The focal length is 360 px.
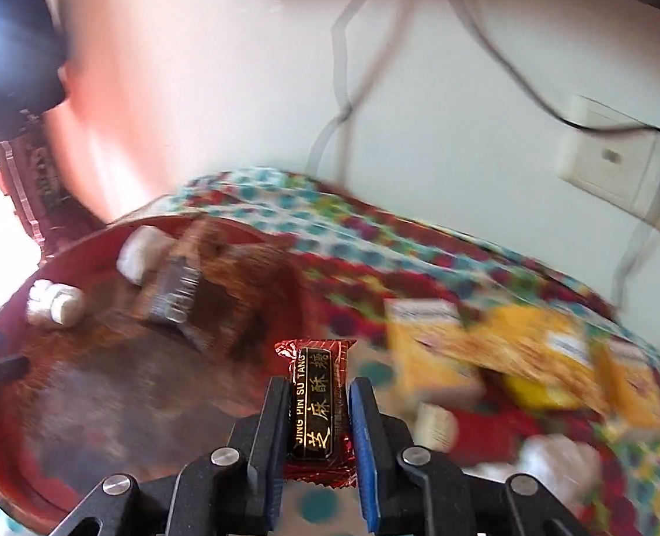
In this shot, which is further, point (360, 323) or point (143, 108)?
point (143, 108)

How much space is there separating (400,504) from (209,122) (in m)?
0.649

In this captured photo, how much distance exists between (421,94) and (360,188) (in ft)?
0.508

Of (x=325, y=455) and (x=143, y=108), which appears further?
(x=143, y=108)

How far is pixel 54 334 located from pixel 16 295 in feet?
0.216

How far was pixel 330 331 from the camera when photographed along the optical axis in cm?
29.0

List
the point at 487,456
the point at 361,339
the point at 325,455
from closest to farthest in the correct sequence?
1. the point at 325,455
2. the point at 487,456
3. the point at 361,339

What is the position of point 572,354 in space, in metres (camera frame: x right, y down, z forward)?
(0.149, 0.050, 0.179)

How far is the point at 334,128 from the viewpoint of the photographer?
0.434m

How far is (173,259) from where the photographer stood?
28.8cm

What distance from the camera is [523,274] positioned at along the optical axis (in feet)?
1.072

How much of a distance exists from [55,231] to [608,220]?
1.710 metres

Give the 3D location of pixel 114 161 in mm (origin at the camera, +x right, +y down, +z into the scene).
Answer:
(-694, -362, 980)

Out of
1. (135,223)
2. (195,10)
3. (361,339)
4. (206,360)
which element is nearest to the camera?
(206,360)

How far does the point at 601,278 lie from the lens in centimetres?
30.0

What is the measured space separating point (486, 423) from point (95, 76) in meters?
1.214

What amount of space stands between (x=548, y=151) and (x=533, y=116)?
0.036m

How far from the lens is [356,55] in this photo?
361mm

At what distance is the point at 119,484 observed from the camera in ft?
0.196

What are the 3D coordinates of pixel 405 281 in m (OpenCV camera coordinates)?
(0.071, 0.013, 0.331)

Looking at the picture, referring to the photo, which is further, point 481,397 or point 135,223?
point 135,223

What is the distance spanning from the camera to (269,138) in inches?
20.24

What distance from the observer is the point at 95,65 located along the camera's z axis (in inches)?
30.47
